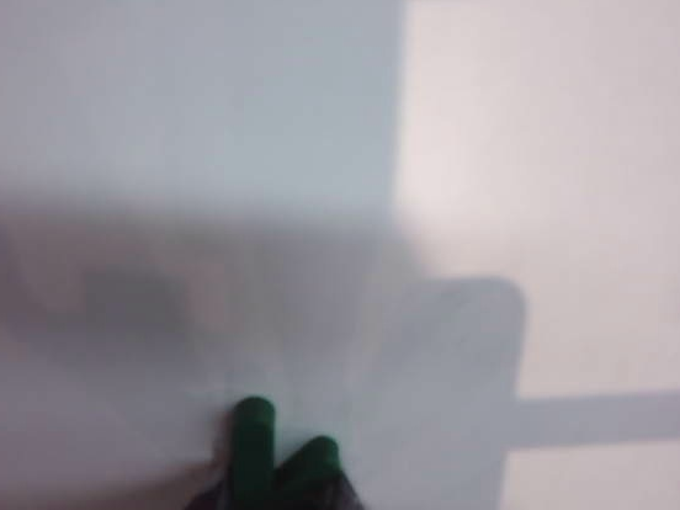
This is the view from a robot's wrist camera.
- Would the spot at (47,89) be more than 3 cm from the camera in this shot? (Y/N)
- Y.
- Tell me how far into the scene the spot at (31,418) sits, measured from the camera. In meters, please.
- 0.089 m.
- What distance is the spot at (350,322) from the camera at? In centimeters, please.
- 8.8 cm.
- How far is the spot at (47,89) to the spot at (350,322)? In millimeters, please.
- 53 mm.
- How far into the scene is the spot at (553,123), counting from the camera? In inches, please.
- 3.1 in.
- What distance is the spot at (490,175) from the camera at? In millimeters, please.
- 81 mm.
